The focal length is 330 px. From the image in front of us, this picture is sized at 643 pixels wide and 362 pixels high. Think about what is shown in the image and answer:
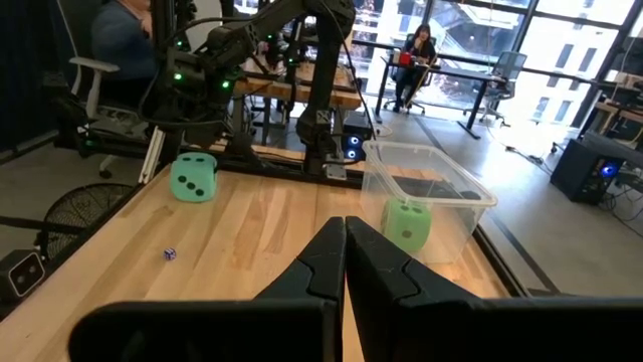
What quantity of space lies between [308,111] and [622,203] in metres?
3.420

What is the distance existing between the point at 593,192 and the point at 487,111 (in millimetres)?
2069

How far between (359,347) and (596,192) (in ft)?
11.149

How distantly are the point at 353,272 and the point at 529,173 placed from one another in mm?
3970

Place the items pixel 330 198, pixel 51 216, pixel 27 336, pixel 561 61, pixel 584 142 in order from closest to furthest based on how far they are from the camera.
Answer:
pixel 27 336 → pixel 330 198 → pixel 51 216 → pixel 584 142 → pixel 561 61

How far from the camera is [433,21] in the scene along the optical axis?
4.411 metres

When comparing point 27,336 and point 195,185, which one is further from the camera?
point 195,185

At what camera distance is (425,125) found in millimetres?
4425

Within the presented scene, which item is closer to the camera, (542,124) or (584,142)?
(584,142)

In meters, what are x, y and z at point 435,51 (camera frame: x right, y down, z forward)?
(1.523, -1.649, 4.276)

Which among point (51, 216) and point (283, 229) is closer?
point (283, 229)

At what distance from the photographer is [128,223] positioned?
58.2 centimetres

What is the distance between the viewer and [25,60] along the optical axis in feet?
7.353

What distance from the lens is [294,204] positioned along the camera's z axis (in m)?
0.725

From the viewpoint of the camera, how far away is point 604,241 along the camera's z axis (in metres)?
2.365

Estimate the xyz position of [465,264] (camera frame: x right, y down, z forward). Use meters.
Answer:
(0.277, 0.167, 0.617)

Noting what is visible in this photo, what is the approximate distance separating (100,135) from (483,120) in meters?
4.835

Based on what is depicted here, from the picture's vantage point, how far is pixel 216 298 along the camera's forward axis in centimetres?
46.8

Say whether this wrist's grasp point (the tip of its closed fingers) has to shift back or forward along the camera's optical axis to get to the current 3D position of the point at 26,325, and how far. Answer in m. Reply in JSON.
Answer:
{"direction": "forward", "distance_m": 0.279}

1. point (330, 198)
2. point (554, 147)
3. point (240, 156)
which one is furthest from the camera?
point (554, 147)

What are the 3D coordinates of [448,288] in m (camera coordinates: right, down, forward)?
(0.025, 0.021, 0.062)

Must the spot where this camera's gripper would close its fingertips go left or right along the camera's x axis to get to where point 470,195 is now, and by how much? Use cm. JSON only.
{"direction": "right", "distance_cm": 27.8}

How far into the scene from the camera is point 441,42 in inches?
176.72

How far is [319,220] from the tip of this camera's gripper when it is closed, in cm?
57.8

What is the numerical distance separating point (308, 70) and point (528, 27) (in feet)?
13.254

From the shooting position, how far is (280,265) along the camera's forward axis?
54.8 centimetres

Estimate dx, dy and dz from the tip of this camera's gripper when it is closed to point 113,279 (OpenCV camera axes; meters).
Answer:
(-0.311, 0.130, 0.360)
